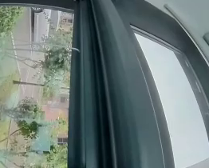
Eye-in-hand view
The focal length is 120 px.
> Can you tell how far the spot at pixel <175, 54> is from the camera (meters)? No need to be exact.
approximately 0.71 m
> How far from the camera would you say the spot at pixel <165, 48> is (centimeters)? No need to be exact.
approximately 69 cm
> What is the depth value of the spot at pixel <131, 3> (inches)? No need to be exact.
approximately 19 in
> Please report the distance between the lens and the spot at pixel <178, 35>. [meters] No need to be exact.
approximately 0.65 m
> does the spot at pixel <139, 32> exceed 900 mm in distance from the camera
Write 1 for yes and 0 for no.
0
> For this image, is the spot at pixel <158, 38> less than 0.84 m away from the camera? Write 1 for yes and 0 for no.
1
